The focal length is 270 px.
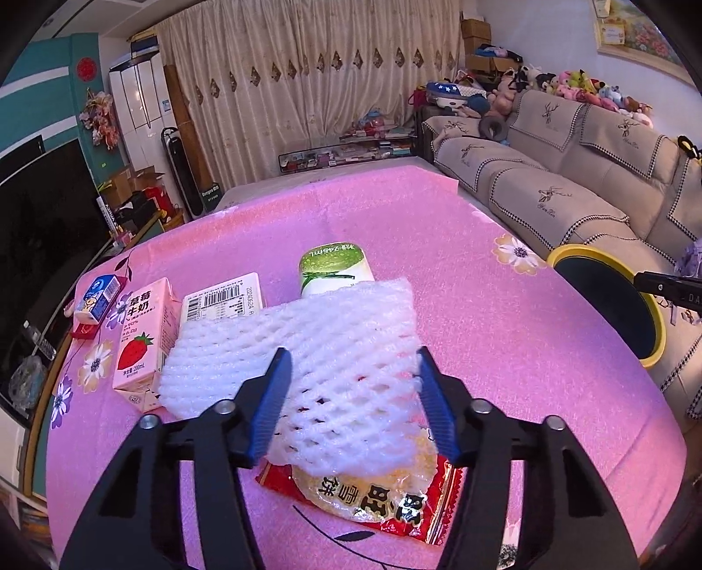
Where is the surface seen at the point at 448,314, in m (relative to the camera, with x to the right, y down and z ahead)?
(0.078, 0.020, 0.200)

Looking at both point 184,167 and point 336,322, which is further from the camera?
point 184,167

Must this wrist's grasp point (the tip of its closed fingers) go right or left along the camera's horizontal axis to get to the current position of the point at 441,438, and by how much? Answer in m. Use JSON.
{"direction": "right", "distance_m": 0.030}

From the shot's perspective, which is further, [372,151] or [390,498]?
[372,151]

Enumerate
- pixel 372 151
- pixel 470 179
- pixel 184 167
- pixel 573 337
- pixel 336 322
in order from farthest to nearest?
pixel 372 151 > pixel 184 167 > pixel 470 179 > pixel 573 337 > pixel 336 322

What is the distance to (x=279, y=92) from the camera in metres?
2.03

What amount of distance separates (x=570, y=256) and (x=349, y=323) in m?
0.39

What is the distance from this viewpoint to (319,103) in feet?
7.12

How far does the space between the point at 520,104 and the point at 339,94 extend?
1645 mm

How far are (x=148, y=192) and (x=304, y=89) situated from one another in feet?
5.55

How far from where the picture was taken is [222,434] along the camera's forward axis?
60 mm

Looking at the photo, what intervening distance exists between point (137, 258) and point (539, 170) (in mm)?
1663

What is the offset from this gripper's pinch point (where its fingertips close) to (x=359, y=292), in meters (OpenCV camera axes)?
(0.005, -0.033, 0.005)

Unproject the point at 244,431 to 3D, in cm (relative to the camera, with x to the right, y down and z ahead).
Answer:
(-3.0, 4.1, 6.5)

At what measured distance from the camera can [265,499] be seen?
113 millimetres

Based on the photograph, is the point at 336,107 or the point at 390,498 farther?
the point at 336,107

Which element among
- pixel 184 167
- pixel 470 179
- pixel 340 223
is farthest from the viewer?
pixel 184 167

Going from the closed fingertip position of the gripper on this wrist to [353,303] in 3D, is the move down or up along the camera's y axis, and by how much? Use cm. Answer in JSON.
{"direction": "up", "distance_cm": 2.8}

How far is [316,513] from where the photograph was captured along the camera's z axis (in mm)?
107

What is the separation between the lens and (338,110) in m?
2.25

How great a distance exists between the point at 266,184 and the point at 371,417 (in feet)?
7.71

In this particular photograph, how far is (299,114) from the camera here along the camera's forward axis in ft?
7.35

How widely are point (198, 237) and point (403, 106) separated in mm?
2662

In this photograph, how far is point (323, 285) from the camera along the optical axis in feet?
0.53

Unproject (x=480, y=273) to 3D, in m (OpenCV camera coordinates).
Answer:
(0.121, -0.014, 0.229)

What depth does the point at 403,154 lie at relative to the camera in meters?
2.17

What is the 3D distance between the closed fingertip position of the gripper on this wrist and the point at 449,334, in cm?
9.3
